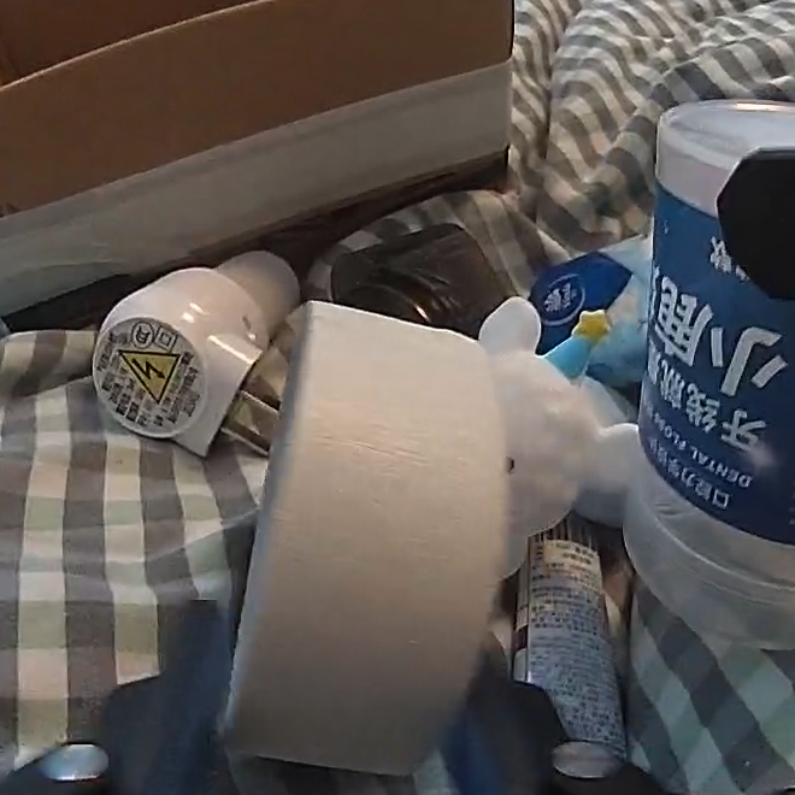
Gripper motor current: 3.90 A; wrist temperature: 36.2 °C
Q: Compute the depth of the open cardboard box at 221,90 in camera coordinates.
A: 22.0 centimetres
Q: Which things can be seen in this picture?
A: Cardboard box, white plug adapter, white rounded object, white figure, printed tube, dental floss container, dark object, blue packet, checkered cloth
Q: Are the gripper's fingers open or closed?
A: The fingers are apart, with a white object between them.
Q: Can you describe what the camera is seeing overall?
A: A gripper reaches over a checkered cloth strewn with small items, with a white, thick rounded object between its fingers. Around it are a white plug adapter, a white figure with a blue horn-like cone and a yellow star, a printed tube and a clear container with a blue label. A cardboard box sits at the back.
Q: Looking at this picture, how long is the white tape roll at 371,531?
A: 6.8 centimetres
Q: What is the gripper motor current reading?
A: 3.90 A
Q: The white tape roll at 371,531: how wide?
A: 3.2 centimetres
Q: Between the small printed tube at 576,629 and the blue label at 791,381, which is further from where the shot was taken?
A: The small printed tube
